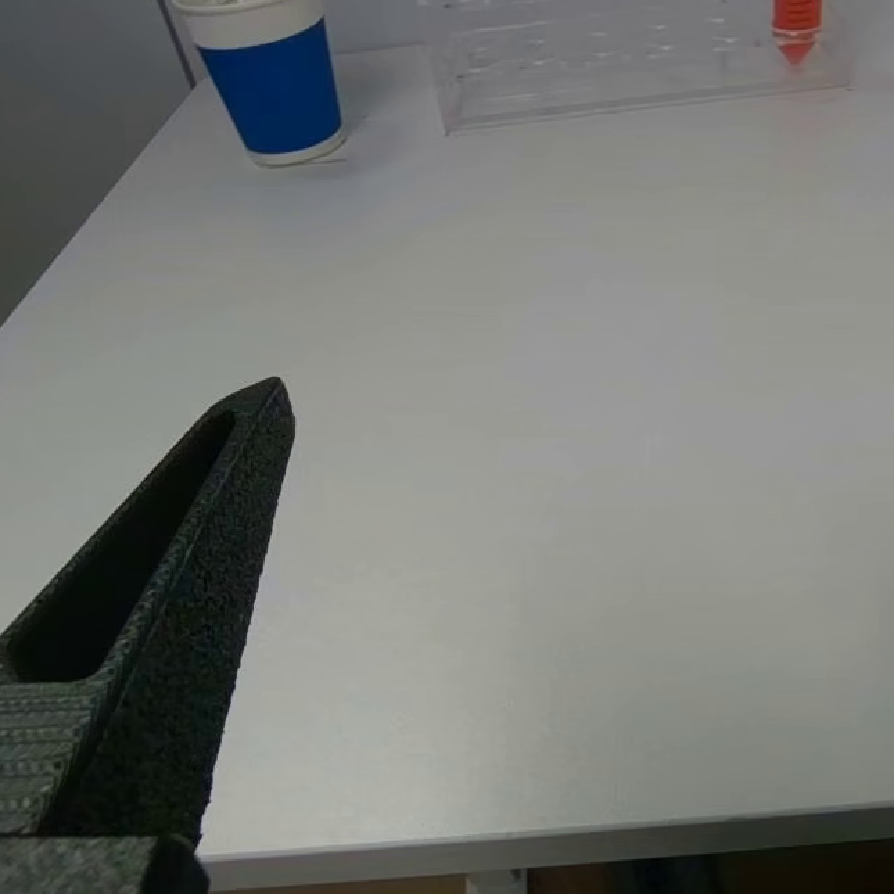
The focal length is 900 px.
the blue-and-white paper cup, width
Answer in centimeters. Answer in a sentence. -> Edge to edge, the blue-and-white paper cup spans 6.5 centimeters.
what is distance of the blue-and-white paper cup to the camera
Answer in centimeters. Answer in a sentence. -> The z-distance from the camera to the blue-and-white paper cup is 47.2 centimeters.
